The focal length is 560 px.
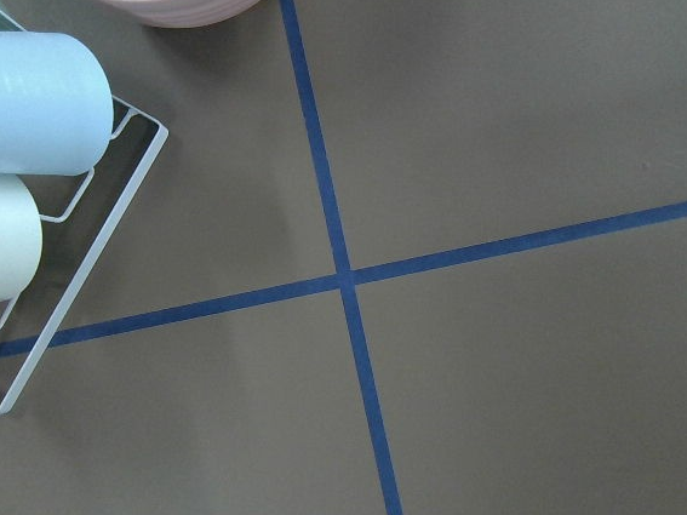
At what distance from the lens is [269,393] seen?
1.204ft

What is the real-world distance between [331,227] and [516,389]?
6.24 inches

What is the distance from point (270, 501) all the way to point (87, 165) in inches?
9.22

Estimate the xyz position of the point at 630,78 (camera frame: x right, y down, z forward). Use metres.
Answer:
(0.188, -0.117, 0.376)

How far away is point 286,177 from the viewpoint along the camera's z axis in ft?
1.246

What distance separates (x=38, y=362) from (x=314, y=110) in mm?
254

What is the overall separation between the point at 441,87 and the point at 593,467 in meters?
0.262

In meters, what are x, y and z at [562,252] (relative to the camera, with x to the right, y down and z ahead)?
(0.141, -0.003, 0.368)

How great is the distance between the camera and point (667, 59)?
14.81 inches

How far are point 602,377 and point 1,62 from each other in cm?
37.3

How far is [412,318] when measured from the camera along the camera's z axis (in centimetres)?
36.8

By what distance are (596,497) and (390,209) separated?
0.223m

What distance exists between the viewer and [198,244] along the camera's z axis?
37.8 centimetres

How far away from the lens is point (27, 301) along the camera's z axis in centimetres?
37.8

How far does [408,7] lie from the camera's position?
0.386 meters

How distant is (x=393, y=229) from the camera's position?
37.4 centimetres

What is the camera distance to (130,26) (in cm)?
39.3

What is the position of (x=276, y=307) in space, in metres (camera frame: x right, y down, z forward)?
(-0.044, 0.033, 0.372)
